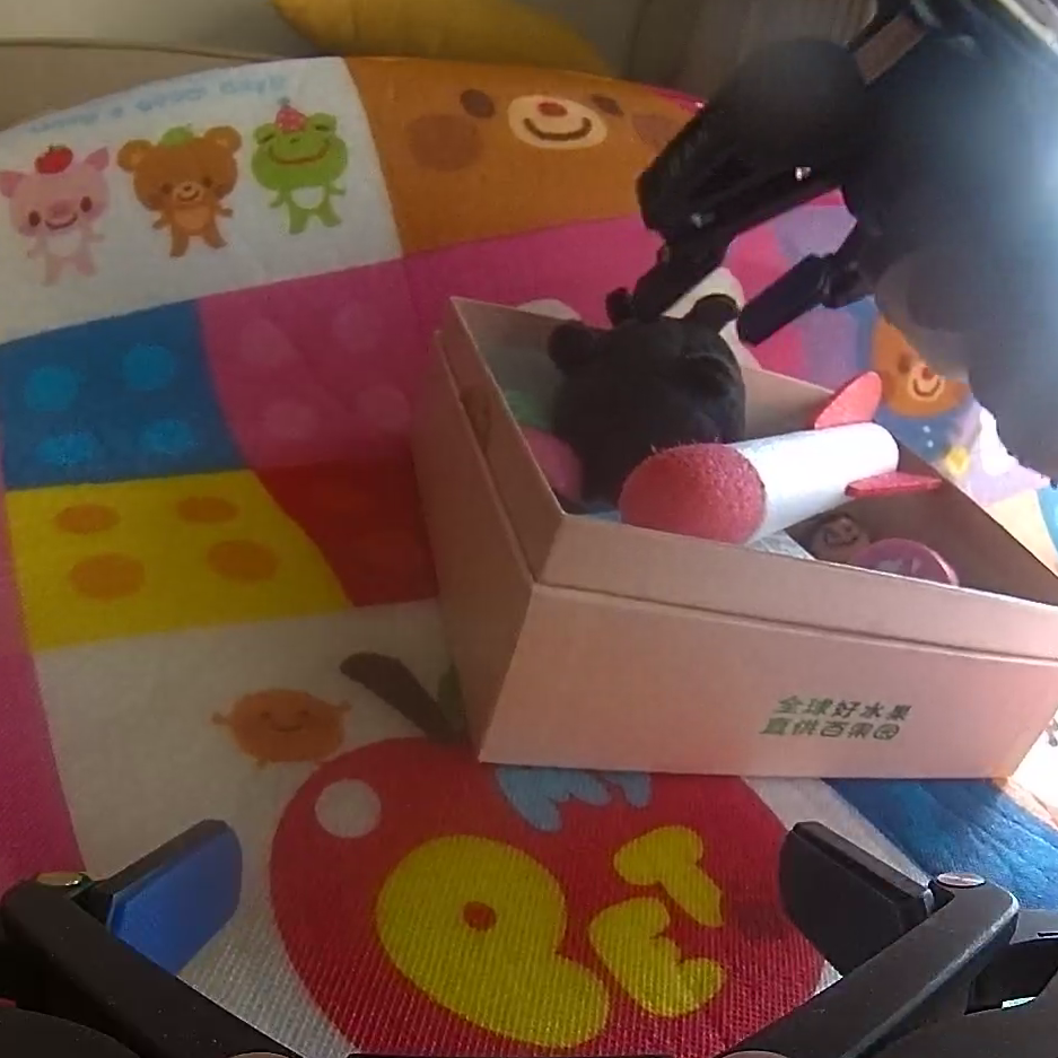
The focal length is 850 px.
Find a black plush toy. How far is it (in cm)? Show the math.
Pixel: (638, 385)
Edge pixels: (554, 408), (744, 393)
Apparent size = √((744 - 554)² + (408 - 393)²) = 191 px
Real size ≈ 7.0 cm
Distance from the camera = focal length × real size / apparent size = 850 × 7.0 / 191 = 31.2 cm
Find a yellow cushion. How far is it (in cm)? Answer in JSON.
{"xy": [356, 12], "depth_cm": 75.4}
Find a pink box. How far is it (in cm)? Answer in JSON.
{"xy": [606, 645], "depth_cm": 19.1}
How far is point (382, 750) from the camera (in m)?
0.204
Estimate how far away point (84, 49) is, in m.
0.738
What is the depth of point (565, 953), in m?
0.166
